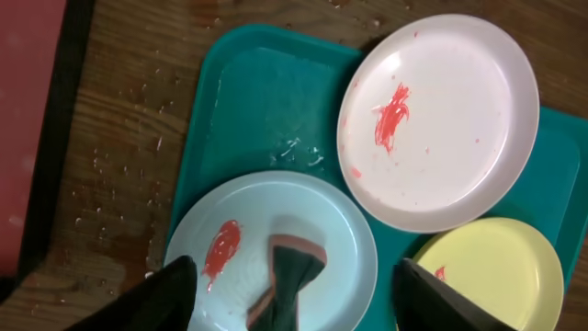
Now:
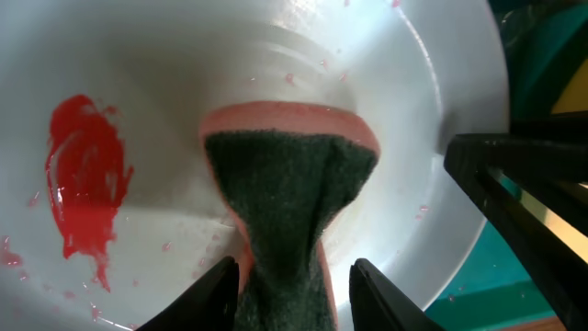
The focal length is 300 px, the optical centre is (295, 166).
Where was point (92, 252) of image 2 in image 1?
[210, 275]
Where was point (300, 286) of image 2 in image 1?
[289, 305]
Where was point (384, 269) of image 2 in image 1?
[325, 323]
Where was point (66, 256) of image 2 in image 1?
[201, 274]
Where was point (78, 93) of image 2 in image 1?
[234, 219]
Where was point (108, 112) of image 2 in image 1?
[240, 226]
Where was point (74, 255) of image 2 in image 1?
[204, 274]
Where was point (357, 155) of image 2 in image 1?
[318, 263]
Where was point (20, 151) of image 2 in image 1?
[209, 232]
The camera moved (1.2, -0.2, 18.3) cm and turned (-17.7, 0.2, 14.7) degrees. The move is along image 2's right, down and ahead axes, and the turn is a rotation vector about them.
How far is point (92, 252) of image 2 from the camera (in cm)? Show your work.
Match in image 1: (210, 275)
Lens distortion: small
Without the rotation = (210, 275) rotated by (17.7, -0.2, -14.7) degrees = (232, 195)
Parallax in x = 232 - 92 = 140 px
Pixels from centre = 232 - 295 = -63 px
Depth = (focal length × move right - pixels from centre × move ahead) / parallax = (300 × 1.2 - (-63) × 18.3) / 140 = (360 - (-1152.9)) / 140 = 1512.9 / 140 = 10.8 cm
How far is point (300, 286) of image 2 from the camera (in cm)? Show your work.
Match in image 1: (289, 305)
Lens distortion: small
Without the rotation = (289, 305) rotated by (17.7, -0.2, -14.7) degrees = (310, 202)
Parallax in y = 202 - 286 = -84 px
Pixels from centre = 202 - 166 = 36 px
Depth = (focal length × move down - pixels from centre × move ahead) / parallax = (300 × (-0.2) - 36 × 18.3) / (-84) = (-60 - 658.8) / (-84) = -718.8 / (-84) = 8.6 cm
